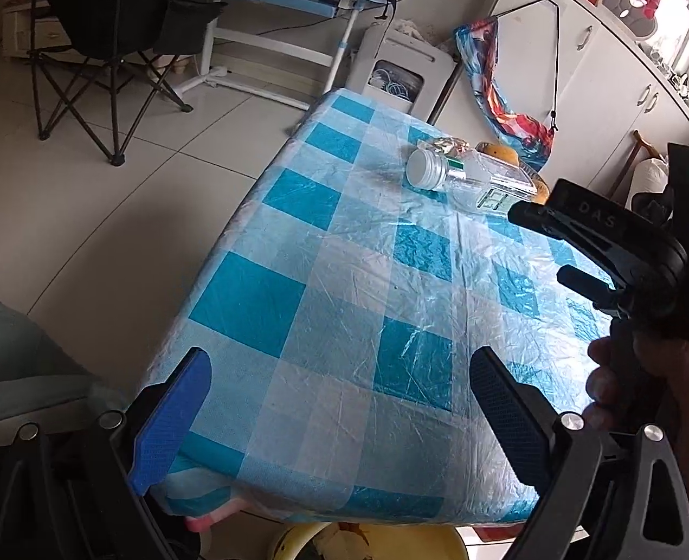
The spot at <58, 315> and the spot at <275, 193>: which one is nearer to the camera?
A. the spot at <275, 193> B. the spot at <58, 315>
Answer: A.
How far away does the spot at <495, 329> sit from the point where this was shot?
A. 13.3 centimeters B. 25.2 centimeters
Answer: B.
For this photo, is the spot at <425, 39> or the spot at <585, 405> closer to the camera?
A. the spot at <585, 405> B. the spot at <425, 39>
Answer: A.
Could you tell me how far apart the spot at <201, 326> and the spot at <424, 168> really are?
A. 16.1 centimeters B. 24.2 centimeters
Answer: B.
